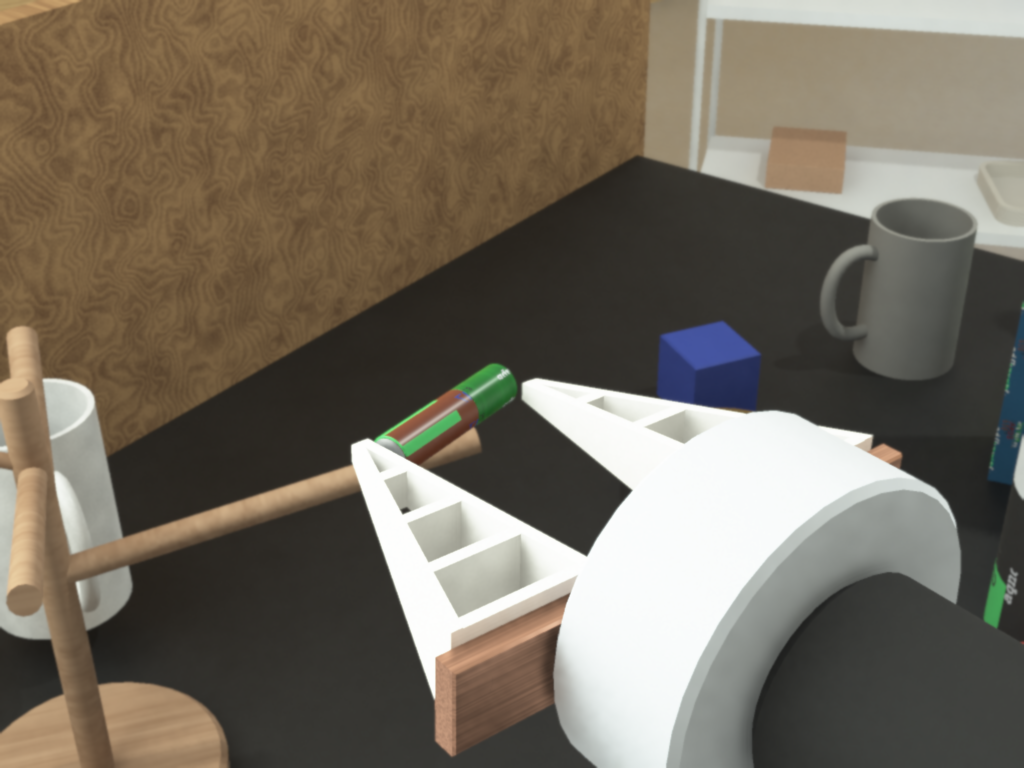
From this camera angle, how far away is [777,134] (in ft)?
6.737

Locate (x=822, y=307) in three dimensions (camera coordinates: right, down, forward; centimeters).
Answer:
(21.2, -5.2, 98.2)

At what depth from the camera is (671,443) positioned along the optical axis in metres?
0.314

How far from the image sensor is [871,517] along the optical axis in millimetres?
247

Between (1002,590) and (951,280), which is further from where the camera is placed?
(951,280)

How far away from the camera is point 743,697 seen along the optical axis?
0.244 m

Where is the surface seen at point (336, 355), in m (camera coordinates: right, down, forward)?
(-0.126, -0.020, 1.032)

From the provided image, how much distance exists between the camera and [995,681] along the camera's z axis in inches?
8.86

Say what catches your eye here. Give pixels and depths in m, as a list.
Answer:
- block [708, 368]: 0.924 m
- mug [907, 288]: 0.963 m

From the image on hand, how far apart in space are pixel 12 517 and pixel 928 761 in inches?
22.31

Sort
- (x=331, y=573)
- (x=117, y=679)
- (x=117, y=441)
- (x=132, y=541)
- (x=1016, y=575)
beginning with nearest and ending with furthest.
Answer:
1. (x=132, y=541)
2. (x=1016, y=575)
3. (x=117, y=679)
4. (x=331, y=573)
5. (x=117, y=441)

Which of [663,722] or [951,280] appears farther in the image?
[951,280]

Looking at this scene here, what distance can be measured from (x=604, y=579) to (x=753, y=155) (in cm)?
190.1

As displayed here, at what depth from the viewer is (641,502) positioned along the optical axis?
25.2cm

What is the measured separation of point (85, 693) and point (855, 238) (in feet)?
2.519

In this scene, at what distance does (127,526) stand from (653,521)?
667 millimetres

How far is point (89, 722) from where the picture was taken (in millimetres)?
654

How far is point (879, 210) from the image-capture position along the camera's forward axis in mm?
989
